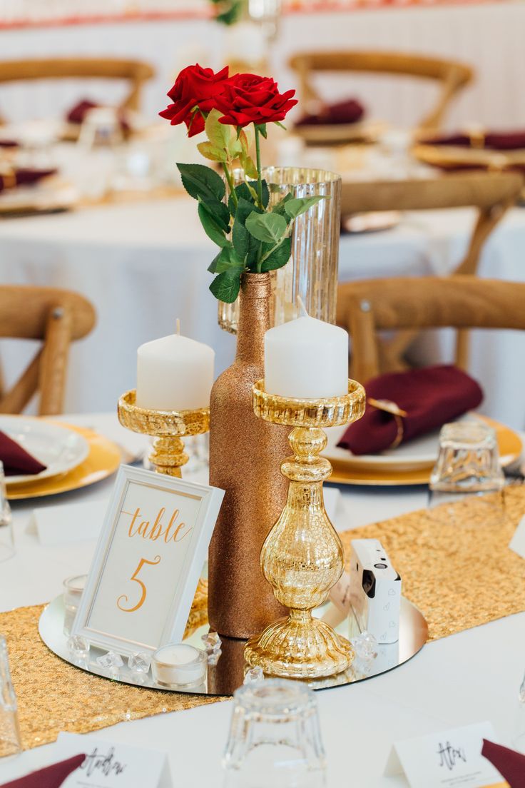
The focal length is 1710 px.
the round mirror tray at (234, 652) len: 31 centimetres.
the gold mercury glass candle holder at (303, 542) len: 22 centimetres.
the copper glitter bottle vase at (245, 478) len: 31 centimetres.
the white dinner plate at (392, 457) len: 21 centimetres.
the copper glitter bottle vase at (245, 478) grip opening: 6 centimetres.
far object the white dinner plate at (392, 457) vs the fluted glass vase at (305, 249): The white dinner plate.
